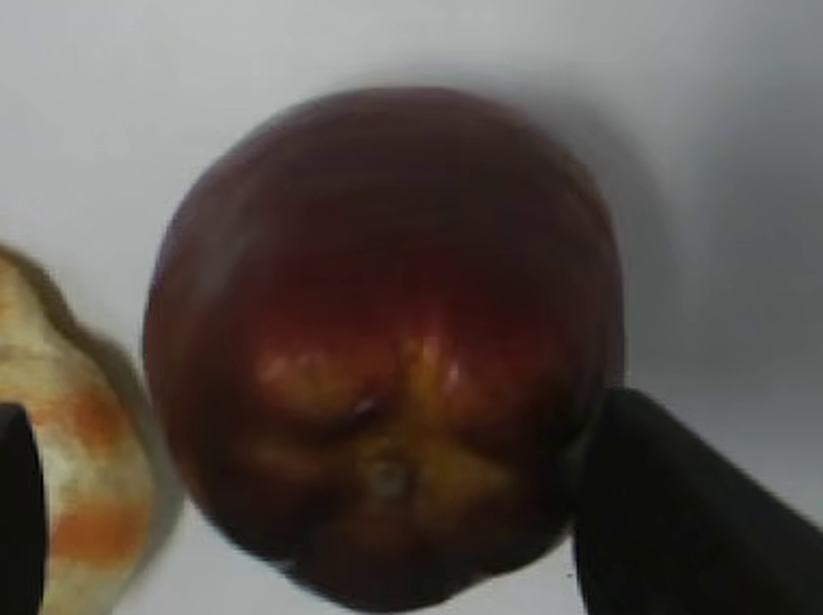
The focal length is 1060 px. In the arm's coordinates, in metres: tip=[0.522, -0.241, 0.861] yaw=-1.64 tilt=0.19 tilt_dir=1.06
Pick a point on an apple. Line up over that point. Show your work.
Apple: pixel (385, 344)
Spot straight below the gripper: (318, 471)
Error right in the picture ≈ 0.007 m
Error up in the picture ≈ 0.016 m
Picture right, in the arm's axes = (cos(yaw), sin(yaw)) = (cos(-1.64), sin(-1.64)) = (-0.069, -0.998)
Picture up, in the arm's axes = (-sin(yaw), cos(yaw)) = (0.998, -0.069)
Move = error right * picture right + error up * picture up = 0.007 * (-0.069, -0.998) + 0.016 * (0.998, -0.069) = (0.015, -0.008) m
Goal = tip + move = (0.522, -0.241) + (0.015, -0.008) = (0.537, -0.249) m
Distance to move = sqrt(0.015^2 + (-0.008)^2) = 0.017 m
Lined up before moving (within 0.02 m)? 0.017 < 0.02, so yes
